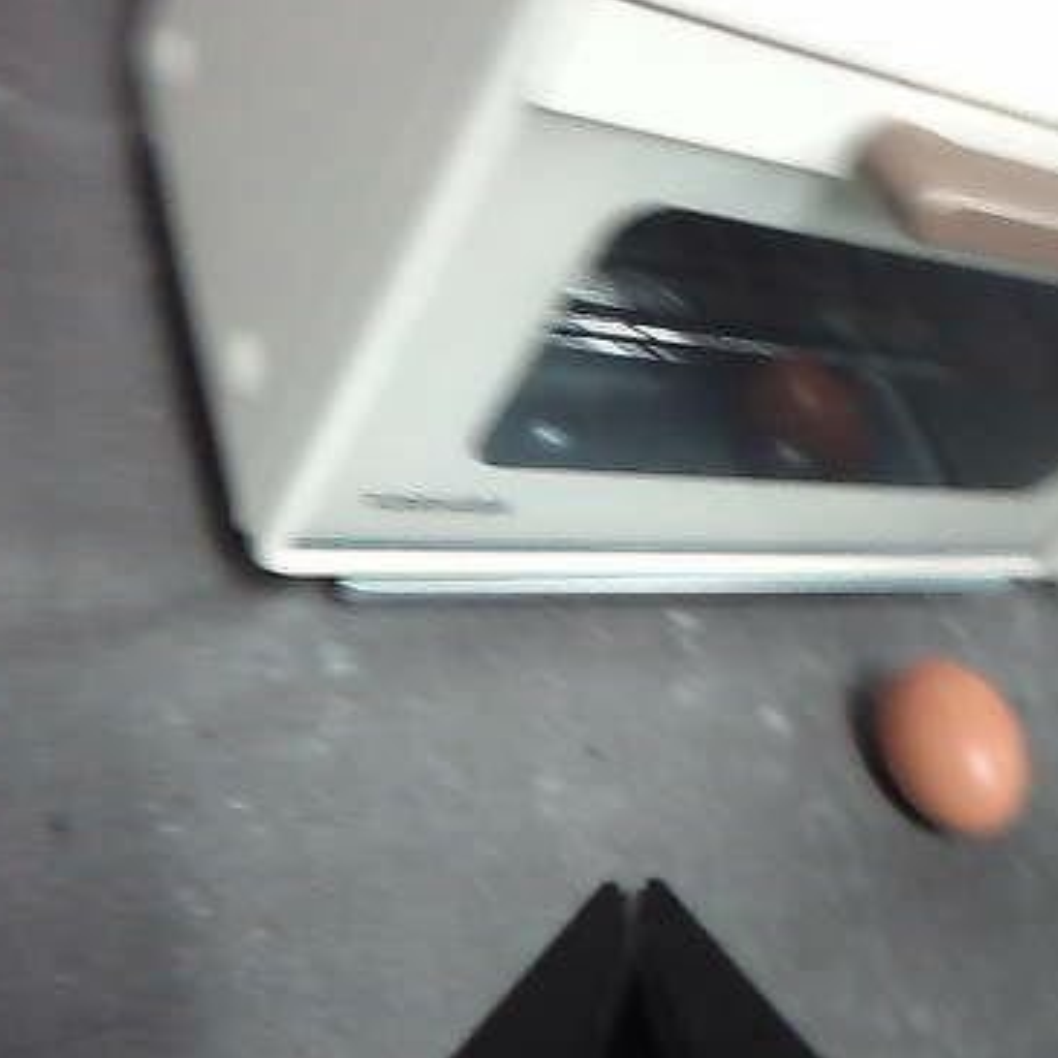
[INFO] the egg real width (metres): 0.057
